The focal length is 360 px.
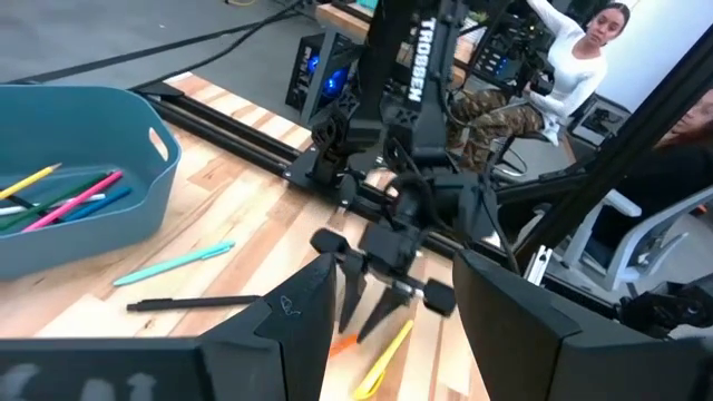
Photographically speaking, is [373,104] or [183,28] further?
[183,28]

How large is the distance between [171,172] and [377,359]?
0.33 m

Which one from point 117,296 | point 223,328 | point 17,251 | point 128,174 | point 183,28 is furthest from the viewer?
point 183,28

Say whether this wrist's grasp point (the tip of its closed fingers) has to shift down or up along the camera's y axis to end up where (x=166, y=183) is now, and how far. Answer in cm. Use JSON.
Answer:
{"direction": "up", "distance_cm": 4.2}

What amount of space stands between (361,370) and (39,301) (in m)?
0.34

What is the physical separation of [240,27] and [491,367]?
378.9 centimetres

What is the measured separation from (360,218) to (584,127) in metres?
4.07

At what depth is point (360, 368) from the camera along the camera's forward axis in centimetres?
42.3

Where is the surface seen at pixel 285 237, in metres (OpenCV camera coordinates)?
(-0.110, 0.050, 0.533)

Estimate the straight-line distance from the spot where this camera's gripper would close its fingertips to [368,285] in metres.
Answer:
0.42

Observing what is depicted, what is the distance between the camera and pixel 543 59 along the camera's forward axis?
5.101ft

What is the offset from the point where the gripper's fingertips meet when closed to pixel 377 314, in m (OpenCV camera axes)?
(0.009, 0.108, 0.305)

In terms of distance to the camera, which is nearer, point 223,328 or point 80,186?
point 223,328

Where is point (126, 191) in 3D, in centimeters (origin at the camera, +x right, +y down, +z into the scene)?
(-31.5, -1.7, 48.3)

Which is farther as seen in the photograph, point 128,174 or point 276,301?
point 128,174

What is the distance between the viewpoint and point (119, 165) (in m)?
0.51

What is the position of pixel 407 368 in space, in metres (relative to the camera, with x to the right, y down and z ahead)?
(0.058, 0.203, 0.444)

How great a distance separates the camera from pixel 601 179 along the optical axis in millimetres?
487

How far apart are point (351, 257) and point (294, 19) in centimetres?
422.3

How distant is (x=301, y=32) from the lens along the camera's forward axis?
3736 mm

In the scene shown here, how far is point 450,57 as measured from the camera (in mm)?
417

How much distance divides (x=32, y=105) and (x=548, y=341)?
0.56 m

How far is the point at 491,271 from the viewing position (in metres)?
0.09

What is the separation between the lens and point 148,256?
0.43 m

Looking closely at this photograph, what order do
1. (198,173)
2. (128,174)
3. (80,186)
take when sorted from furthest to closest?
(198,173)
(128,174)
(80,186)

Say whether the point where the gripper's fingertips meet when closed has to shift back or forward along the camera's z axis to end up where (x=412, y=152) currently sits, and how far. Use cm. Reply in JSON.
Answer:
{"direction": "forward", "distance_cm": 32.2}

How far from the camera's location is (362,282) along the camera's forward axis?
430 millimetres
